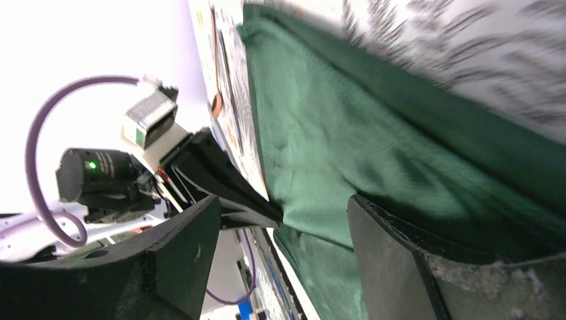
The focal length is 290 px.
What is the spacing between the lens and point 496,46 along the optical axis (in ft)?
0.223

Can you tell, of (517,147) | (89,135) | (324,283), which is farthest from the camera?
(89,135)

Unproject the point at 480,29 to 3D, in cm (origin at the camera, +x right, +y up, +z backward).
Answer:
(4.8, 3.3, -7.0)

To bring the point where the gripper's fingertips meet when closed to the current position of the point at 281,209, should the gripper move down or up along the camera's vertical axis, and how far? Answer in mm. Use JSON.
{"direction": "down", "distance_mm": 28}

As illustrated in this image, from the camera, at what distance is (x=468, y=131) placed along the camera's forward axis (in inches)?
3.07

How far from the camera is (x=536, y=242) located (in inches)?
2.79

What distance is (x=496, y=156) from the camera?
0.073 meters

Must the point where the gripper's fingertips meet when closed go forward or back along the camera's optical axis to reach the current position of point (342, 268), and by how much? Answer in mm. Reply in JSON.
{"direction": "forward", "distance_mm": 42}

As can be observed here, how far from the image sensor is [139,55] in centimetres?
67.7

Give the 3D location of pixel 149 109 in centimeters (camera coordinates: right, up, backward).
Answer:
(-11.8, 4.7, -24.8)

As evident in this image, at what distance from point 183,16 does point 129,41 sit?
13.4cm

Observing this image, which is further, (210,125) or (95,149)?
(210,125)

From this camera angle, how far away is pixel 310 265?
25.0 cm

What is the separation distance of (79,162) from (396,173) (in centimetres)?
29.7

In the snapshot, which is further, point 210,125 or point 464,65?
point 210,125

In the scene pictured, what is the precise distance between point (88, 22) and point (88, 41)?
0.133 ft

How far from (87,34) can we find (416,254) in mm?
774

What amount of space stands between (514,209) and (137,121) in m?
0.253

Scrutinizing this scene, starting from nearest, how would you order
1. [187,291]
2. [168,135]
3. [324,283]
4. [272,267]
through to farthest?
[187,291], [324,283], [168,135], [272,267]

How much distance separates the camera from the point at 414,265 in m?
0.071

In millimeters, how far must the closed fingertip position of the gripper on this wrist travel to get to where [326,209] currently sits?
48

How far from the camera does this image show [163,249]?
0.265 feet

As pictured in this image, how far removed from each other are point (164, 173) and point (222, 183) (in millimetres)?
59

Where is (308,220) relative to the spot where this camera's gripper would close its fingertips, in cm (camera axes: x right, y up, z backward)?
(1.8, -2.5, -6.9)

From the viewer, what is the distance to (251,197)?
300 mm

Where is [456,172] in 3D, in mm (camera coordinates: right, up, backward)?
(51, -3, -86)

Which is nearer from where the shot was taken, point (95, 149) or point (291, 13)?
point (291, 13)
